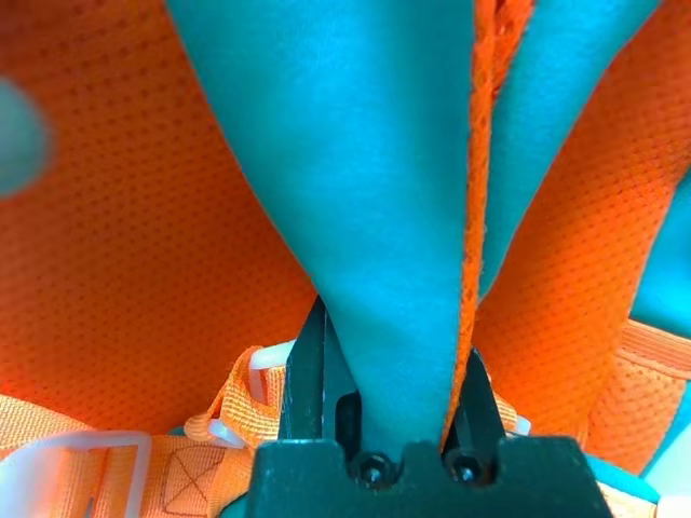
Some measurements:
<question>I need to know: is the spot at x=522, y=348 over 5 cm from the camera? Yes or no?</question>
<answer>yes</answer>
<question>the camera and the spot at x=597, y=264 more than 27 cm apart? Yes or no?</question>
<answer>no</answer>
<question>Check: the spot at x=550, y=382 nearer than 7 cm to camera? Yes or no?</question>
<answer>no</answer>
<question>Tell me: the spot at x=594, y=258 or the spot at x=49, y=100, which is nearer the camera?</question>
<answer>spot at x=49, y=100</answer>
